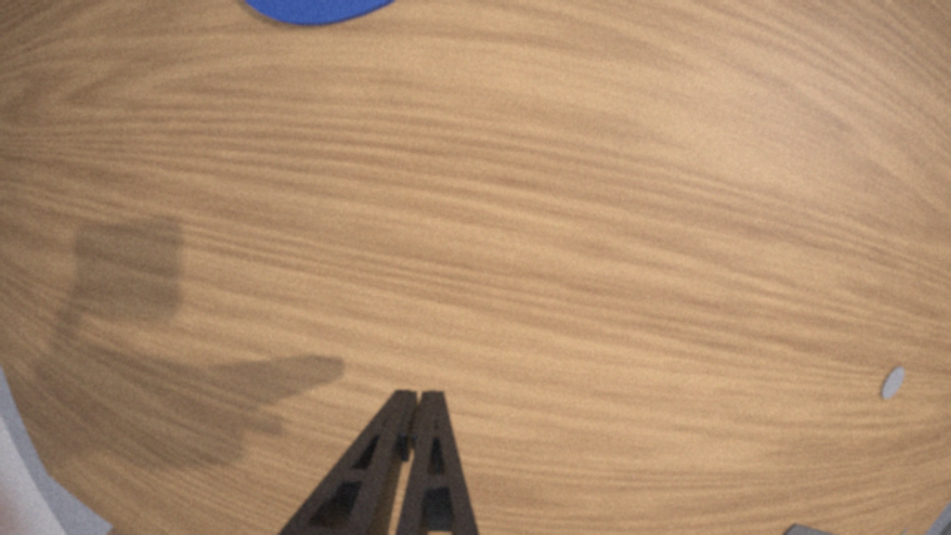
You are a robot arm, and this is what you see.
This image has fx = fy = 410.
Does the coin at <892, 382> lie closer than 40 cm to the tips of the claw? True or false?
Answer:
True.
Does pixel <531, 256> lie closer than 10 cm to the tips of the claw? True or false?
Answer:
True.
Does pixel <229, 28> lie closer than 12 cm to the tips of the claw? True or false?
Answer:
False.
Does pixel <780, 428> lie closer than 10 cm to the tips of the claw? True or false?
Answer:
False.
